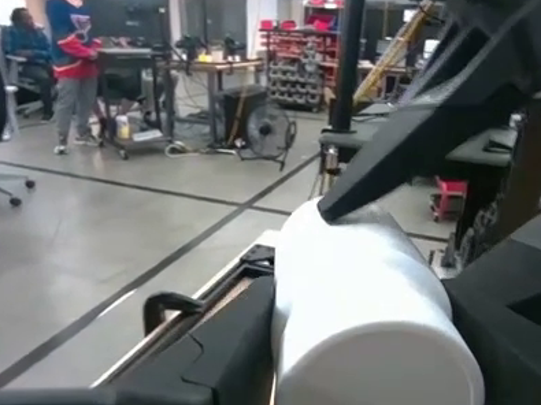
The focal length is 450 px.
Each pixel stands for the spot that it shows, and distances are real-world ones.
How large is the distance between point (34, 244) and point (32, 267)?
0.28 meters

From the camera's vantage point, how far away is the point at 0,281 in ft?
7.65

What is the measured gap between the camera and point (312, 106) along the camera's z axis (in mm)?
4615

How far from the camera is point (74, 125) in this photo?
4109 mm

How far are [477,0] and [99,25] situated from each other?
4.34m

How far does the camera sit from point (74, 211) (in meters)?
3.16

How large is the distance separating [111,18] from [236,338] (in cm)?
439.9

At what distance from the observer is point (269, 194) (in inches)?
138.05

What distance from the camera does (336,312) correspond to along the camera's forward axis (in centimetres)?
7.7

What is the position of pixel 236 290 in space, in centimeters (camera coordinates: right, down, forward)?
(-5.0, 13.5, 68.0)

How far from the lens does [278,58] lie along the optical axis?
4534mm

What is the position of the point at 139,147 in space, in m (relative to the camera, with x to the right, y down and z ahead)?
(-1.277, -0.540, 4.552)

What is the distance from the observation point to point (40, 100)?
465.6 cm

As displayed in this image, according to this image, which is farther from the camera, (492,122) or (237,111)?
(237,111)

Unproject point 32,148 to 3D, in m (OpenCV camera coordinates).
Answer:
(-2.305, -0.521, 4.596)

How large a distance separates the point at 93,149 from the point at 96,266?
241.2 centimetres

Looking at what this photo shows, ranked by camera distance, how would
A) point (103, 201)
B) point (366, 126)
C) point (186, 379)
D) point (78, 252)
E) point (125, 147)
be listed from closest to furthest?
point (186, 379) < point (366, 126) < point (78, 252) < point (103, 201) < point (125, 147)

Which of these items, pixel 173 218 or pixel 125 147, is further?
pixel 125 147

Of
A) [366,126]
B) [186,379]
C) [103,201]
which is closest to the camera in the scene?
[186,379]

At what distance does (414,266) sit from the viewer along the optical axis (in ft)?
0.30

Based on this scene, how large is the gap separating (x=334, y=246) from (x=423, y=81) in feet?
0.19

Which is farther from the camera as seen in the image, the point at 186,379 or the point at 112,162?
the point at 112,162

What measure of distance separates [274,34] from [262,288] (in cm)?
472.7
